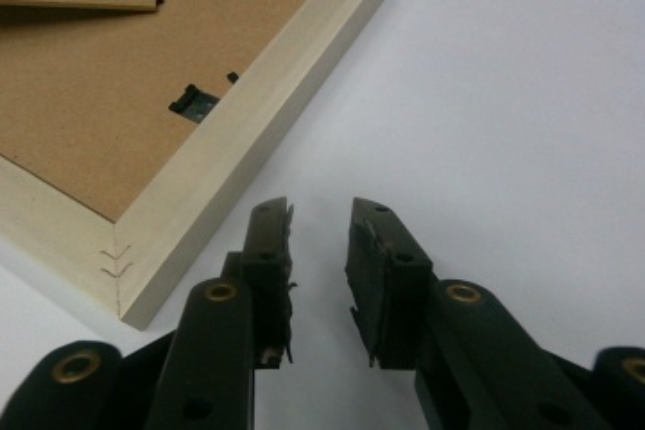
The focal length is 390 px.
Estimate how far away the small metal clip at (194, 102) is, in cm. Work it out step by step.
True size ≈ 1.5 cm
Edges: (183, 116), (204, 91)
Size in the image = √((204 - 183)² + (116 - 91)²) = 33 px
Depth = focal length · true size / size in the image = 390 · 1.5 / 33 = 17.7 cm
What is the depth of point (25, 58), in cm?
18.8
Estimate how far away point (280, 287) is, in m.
0.073
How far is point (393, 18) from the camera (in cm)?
19.3
